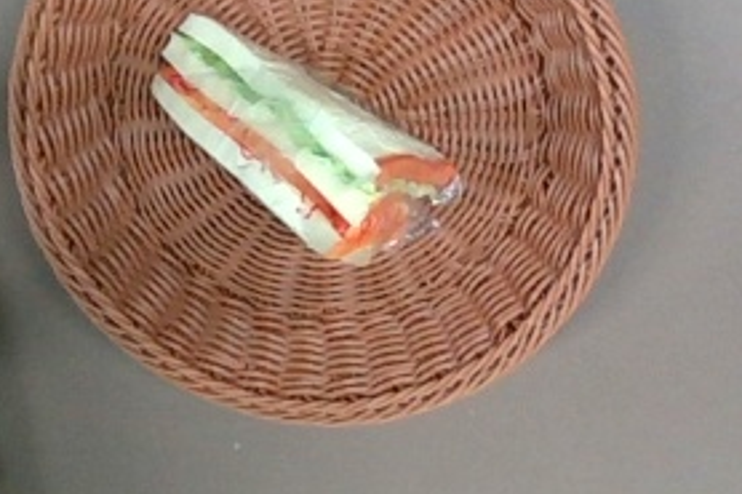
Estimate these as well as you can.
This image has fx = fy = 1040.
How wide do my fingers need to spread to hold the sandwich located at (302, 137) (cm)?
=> 5.8 centimetres
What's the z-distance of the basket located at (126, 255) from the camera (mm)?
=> I'd say 523 millimetres.
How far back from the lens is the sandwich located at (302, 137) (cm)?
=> 42.8 centimetres, roughly.
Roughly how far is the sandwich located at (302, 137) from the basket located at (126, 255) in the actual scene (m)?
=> My estimate is 0.147 metres.
